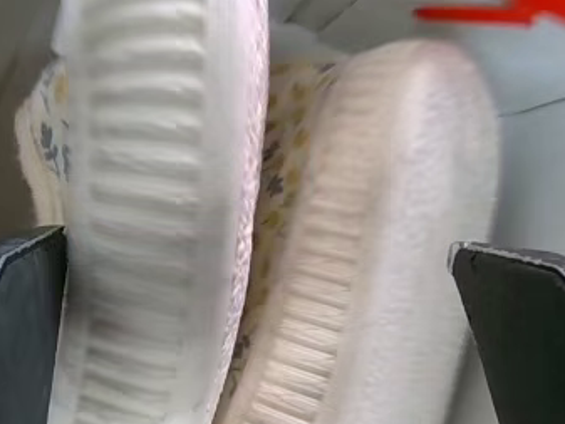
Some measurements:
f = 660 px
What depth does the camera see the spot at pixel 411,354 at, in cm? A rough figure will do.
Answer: 14 centimeters
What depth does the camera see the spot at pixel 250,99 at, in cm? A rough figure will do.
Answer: 9 centimeters
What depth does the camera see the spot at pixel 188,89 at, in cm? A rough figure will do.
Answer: 9 centimeters
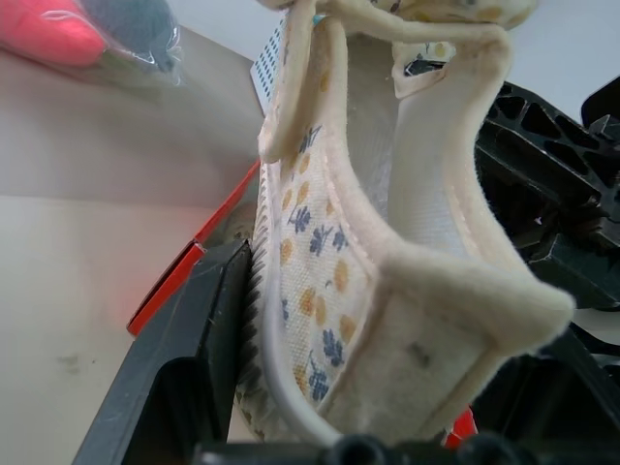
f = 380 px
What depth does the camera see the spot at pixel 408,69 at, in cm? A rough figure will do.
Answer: 10 centimeters
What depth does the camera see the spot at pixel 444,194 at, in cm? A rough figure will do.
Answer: 6 centimeters
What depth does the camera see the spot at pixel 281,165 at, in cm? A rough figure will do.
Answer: 8 centimeters
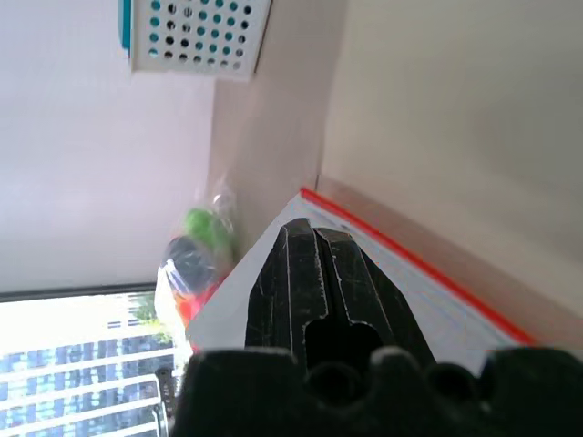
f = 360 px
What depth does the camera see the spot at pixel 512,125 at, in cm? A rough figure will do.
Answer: 13 centimeters
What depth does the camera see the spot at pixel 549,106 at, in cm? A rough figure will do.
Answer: 12 centimeters
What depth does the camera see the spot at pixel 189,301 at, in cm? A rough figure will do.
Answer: 41 centimeters
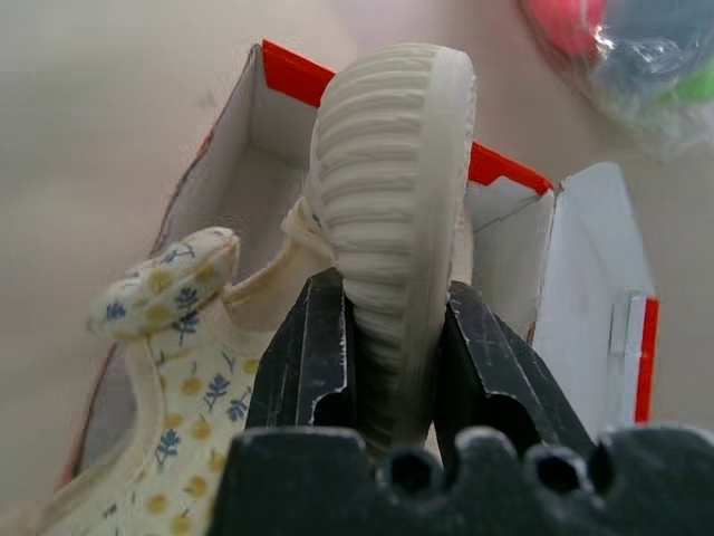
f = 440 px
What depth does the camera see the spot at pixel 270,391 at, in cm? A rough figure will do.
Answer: 6 centimeters
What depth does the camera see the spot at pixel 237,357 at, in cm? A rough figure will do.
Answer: 12 centimeters
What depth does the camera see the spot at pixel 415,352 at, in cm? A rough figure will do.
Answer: 7 centimeters
